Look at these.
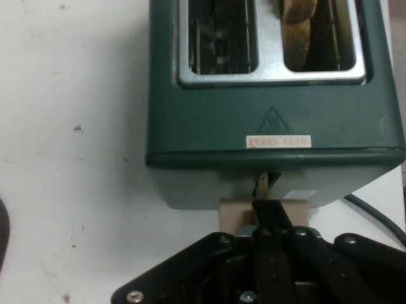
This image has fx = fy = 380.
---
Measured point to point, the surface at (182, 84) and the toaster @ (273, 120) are 5 cm apart.
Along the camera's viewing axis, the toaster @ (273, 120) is 19 cm out.
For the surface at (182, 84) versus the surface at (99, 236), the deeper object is the surface at (99, 236).
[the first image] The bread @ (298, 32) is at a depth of 21 cm.
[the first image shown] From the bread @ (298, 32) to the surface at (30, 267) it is 28 cm.
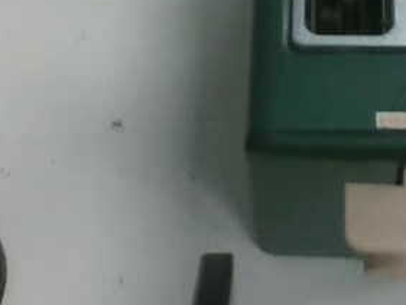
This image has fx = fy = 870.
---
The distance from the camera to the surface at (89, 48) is 54 cm.
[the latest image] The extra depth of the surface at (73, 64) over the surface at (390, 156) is 21 cm.
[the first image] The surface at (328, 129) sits 19 cm from the camera.
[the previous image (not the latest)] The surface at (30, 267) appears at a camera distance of 32 cm.
